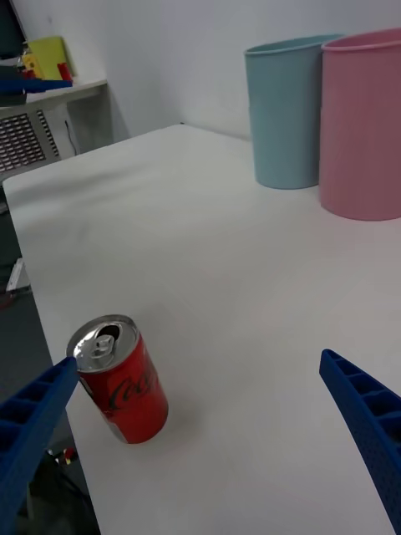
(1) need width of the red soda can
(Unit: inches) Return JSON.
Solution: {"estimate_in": 1.9}
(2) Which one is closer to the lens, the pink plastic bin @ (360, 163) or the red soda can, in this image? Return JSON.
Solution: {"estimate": "red soda can"}
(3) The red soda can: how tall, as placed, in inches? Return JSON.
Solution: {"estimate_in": 4.0}
